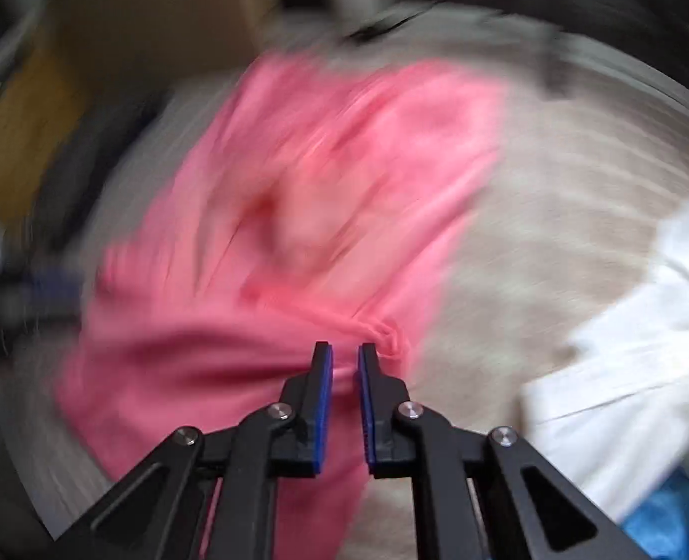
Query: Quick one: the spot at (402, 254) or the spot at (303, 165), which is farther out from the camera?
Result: The spot at (303, 165).
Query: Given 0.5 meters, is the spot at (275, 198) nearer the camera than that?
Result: Yes.
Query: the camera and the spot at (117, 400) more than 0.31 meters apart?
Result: No.
